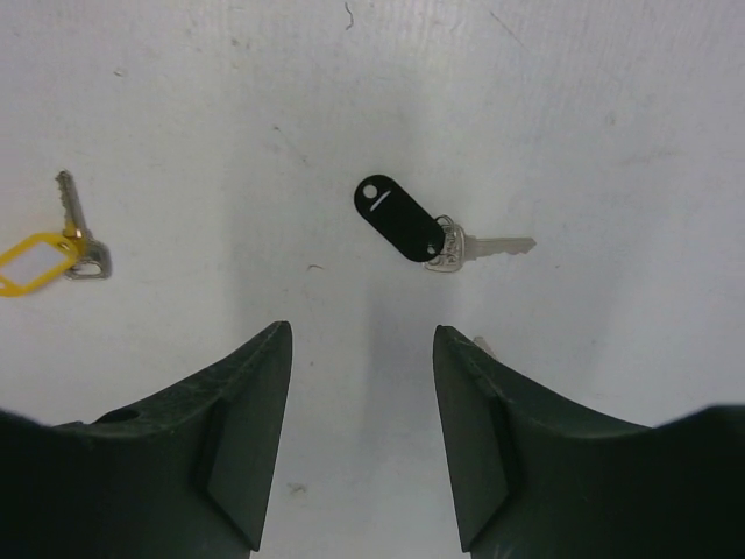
**Question:** A vertical partition drawn in the image halfway between the long yellow tag at (44, 255) and the black plastic tag at (384, 203) splits the picture in two. Which part holds the long yellow tag at (44, 255): left or right?
**Answer:** Left.

**Question:** From the camera's view, which of the two is not the leftmost: the long yellow tag at (44, 255) or the black plastic tag at (384, 203)?
**Answer:** The black plastic tag.

